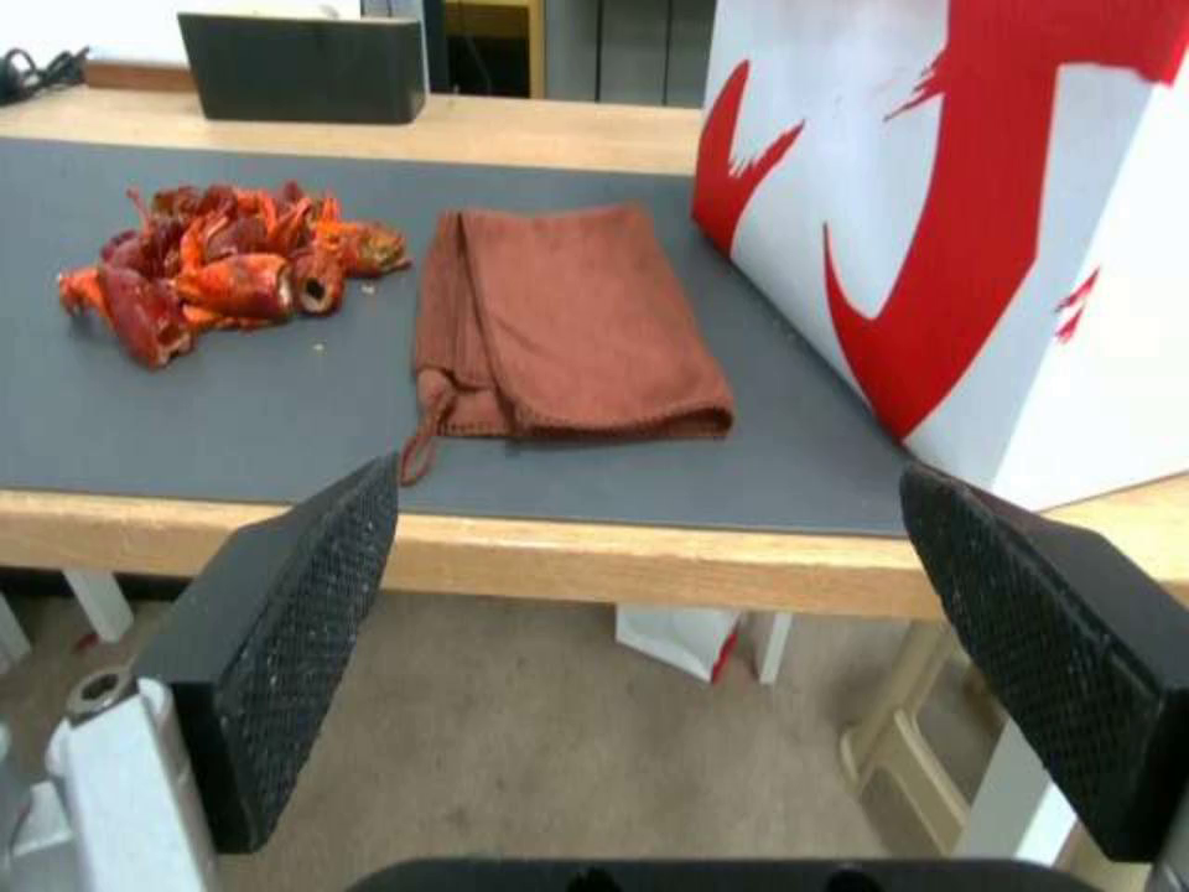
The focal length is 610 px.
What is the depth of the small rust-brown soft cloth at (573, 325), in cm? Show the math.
Physical size ≈ 15.3 cm
Edge pixels: (415, 350), (689, 307)
Size in pixels = √((689 − 415)² + (350 − 307)²) = 277 px
Distance = focal length × physical size ÷ size in pixels = 610 × 15.3 ÷ 277 = 33.7 cm
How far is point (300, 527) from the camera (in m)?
0.092
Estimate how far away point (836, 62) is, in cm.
30.4
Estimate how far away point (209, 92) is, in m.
0.649
